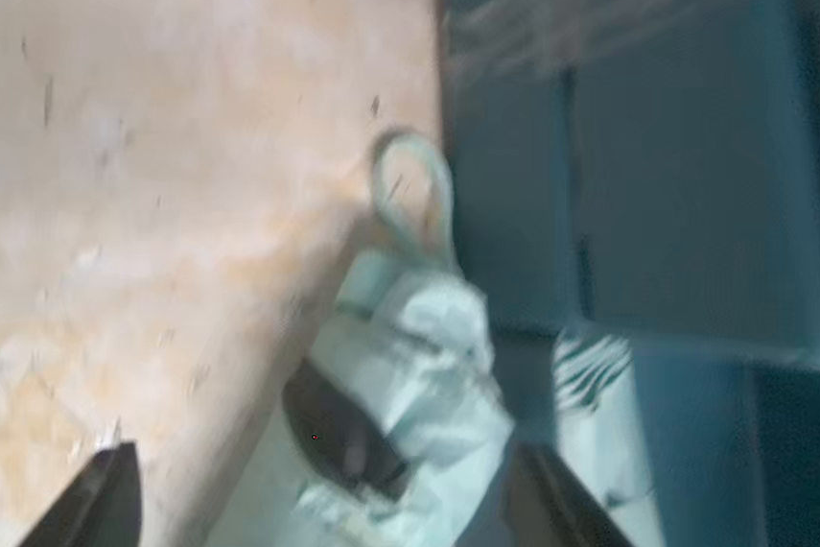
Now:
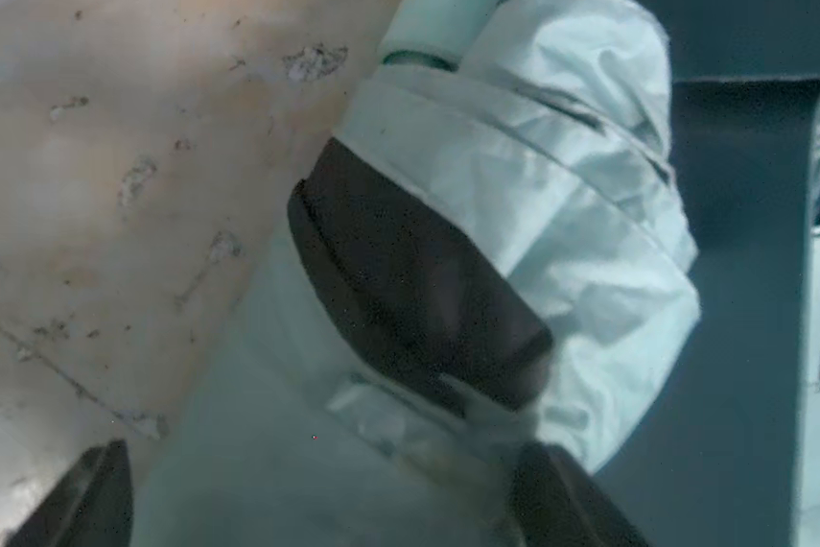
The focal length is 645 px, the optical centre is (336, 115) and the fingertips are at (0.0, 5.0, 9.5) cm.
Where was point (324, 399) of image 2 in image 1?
[295, 498]
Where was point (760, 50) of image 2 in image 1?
[537, 304]
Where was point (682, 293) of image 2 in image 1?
[486, 442]
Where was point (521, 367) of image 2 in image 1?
[394, 479]
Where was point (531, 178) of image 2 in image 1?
[396, 383]
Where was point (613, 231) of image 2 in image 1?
[447, 409]
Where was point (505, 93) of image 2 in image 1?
[392, 333]
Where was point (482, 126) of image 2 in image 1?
[379, 351]
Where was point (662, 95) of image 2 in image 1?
[481, 332]
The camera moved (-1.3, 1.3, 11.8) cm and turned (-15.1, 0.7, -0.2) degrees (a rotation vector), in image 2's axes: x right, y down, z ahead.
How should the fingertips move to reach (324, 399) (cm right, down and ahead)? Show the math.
Same point in image 1: (295, 498)
Lens distortion: small, but non-square pixels can throw off triangulation
Depth ≈ 9.7 cm
Right of the camera ≈ -0.2 cm
Down from the camera ≈ 4.0 cm
From the fingertips = (right, down, depth) − fingertips = (-0.2, 4.0, 9.7) − (0.0, 5.0, 9.5) = (-0.2, -1.0, 0.2) cm
Would the fingertips close on that exact spot? maybe
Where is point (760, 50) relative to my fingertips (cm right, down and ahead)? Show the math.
Same point in image 1: (537, 304)
Lens distortion: small
Corrected for the turn = (537, 304) rotated by (15.1, -0.7, 0.2) degrees = (520, 129)
Parallax in x = 520 − 760 = -240 px
Pixels from centre = 520 − 336 = 184 px
Depth = (focal length × move right − pixels from centre × move ahead) ÷ parallax = (645 × (-1.3) − 184 × 11.8) ÷ (-240) = (-838.5 − 2171.2) ÷ (-240) = -3009.7 ÷ (-240) = 12.5 cm
Right of the camera = (x − centre x) × depth ÷ focal length = (760 − 336) × 12.5 ÷ 645 = 8.2 cm
Down from the camera = (y − centre y) × depth ÷ focal length = (50 − 115) × 12.5 ÷ 645 = -1.3 cm
From the fingertips = (right, down, depth) − fingertips = (8.2, -1.3, 12.5) − (0.0, 5.0, 9.5) = (8.2, -6.3, 3.0) cm
Would the fingertips close on that exact spot? no
